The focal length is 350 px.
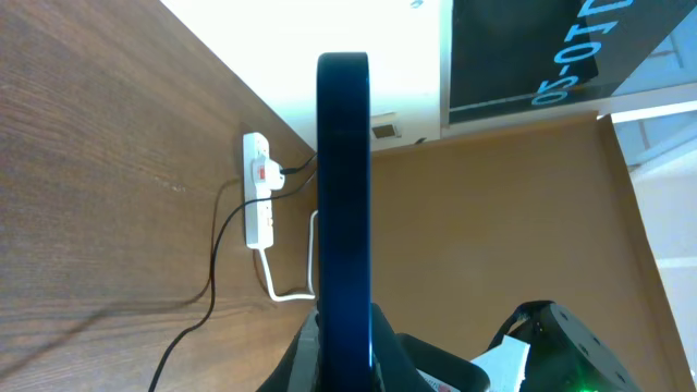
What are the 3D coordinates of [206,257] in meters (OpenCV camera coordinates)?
(-0.201, 0.085, 0.496)

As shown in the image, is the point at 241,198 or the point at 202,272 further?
the point at 241,198

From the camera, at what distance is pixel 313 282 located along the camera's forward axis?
0.88 m

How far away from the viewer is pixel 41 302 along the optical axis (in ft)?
0.94

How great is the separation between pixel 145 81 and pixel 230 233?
247 millimetres

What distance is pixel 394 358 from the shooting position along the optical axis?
0.06 m

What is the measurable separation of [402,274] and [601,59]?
70.9 cm

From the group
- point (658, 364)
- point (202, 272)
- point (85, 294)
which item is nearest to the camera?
point (85, 294)

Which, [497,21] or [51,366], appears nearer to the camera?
[51,366]

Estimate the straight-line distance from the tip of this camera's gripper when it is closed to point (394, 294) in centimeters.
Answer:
89.7

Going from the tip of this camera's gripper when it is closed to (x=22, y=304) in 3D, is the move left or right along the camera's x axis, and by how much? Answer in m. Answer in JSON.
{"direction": "left", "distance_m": 0.253}

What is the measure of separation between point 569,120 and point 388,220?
54.6cm

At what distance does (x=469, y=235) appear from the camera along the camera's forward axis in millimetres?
928

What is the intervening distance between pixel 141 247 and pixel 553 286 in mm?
863

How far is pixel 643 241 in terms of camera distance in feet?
2.66

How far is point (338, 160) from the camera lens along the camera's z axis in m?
0.06

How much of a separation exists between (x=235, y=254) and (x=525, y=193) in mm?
729

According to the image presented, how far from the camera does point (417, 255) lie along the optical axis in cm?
95.9

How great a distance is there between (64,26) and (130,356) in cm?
33.1

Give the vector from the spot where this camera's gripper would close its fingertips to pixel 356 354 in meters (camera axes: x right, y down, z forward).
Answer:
(0.002, -0.006, -0.033)

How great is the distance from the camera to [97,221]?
34.2 cm

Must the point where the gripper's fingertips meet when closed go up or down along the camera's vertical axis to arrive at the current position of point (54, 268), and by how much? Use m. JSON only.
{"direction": "down", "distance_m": 0.027}

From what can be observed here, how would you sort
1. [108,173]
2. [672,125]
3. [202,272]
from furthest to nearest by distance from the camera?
[672,125]
[202,272]
[108,173]

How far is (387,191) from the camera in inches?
40.62

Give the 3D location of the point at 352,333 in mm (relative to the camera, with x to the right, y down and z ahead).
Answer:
(1, 24, 62)

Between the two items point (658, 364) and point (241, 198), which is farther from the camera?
point (658, 364)

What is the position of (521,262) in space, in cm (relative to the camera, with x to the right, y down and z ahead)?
(42.6, 16.4, 87.3)
